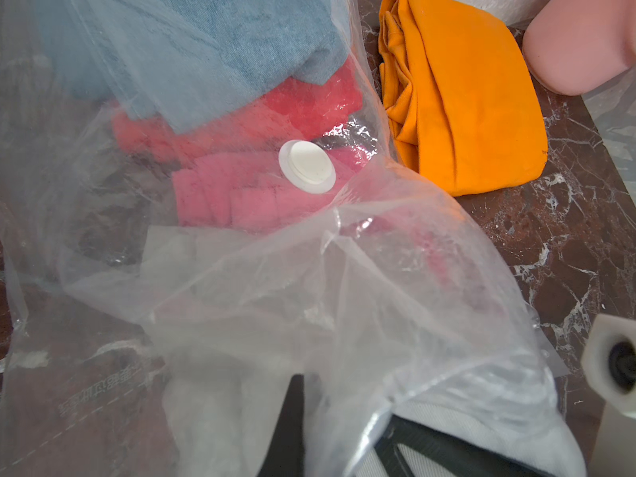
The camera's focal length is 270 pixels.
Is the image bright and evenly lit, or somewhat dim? The image is somewhat dim, with soft lighting and a few reflections on shiny surfaces.
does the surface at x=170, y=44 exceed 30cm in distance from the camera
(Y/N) N
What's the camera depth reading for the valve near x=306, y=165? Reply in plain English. Somewhere near 22.8cm.
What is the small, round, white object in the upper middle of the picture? It appears to be the valve or cap of a plastic storage bag.
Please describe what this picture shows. The picture shows a clear plastic bag containing blue, red, pink and white fabric items, with a folded orange cloth beside it on a dark reddish-brown marbled surface, a pink object at the upper right, and a white object at the lower right.
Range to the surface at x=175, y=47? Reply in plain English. Its depth is about 21.7cm.
